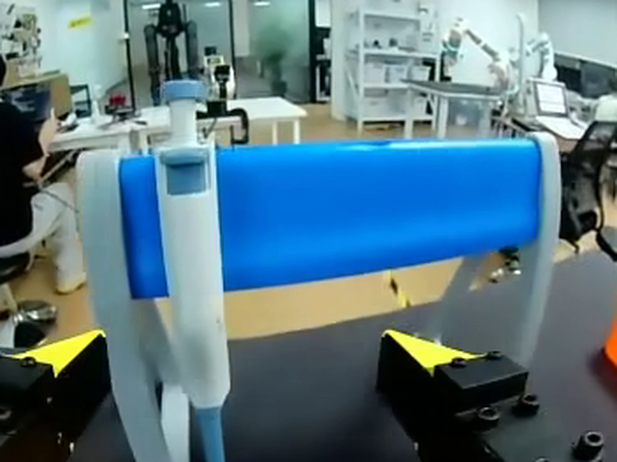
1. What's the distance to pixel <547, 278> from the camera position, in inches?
9.4 in, roughly.
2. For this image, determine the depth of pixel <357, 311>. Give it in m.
1.610 m from the camera.
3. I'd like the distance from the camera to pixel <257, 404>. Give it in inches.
13.5 in, roughly.
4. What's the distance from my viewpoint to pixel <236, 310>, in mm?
The depth is 1583 mm.
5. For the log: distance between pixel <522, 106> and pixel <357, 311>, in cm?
Looks like 207.7 cm.
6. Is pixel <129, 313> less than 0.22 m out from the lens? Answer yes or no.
Yes.
